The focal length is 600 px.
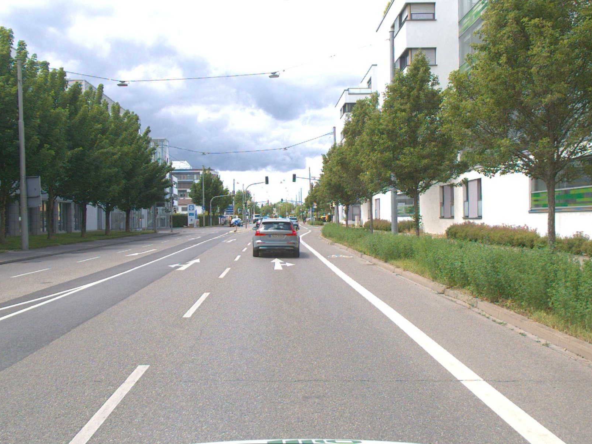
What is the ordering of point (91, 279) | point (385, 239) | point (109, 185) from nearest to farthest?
1. point (91, 279)
2. point (385, 239)
3. point (109, 185)

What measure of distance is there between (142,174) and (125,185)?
6.43 ft

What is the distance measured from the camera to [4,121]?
3406 cm

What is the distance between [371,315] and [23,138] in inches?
1114

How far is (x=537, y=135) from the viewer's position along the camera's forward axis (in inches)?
483

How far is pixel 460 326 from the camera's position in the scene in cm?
841

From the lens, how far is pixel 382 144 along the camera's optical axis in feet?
72.7

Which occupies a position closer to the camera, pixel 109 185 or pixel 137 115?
pixel 109 185

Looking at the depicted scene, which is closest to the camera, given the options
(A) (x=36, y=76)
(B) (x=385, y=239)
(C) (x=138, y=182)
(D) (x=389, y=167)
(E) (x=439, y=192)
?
(B) (x=385, y=239)

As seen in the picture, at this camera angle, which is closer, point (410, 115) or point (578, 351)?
point (578, 351)

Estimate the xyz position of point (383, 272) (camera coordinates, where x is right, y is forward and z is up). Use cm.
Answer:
(234, 1614, -130)

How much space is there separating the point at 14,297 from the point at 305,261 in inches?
377

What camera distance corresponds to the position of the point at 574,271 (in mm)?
8899

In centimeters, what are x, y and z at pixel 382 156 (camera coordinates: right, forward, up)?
(316, 2191, 227)

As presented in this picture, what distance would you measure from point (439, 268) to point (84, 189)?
129 feet

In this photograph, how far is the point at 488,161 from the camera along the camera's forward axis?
1222 cm

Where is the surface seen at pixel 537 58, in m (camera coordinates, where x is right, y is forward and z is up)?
(4.23, 10.53, 2.73)

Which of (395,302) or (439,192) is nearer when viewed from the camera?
(395,302)

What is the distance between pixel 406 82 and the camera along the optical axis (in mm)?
22650

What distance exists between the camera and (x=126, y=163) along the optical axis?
51312 millimetres

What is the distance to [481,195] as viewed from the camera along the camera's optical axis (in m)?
36.7

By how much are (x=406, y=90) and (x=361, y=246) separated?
5.99 m

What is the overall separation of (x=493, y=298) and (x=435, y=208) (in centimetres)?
3684
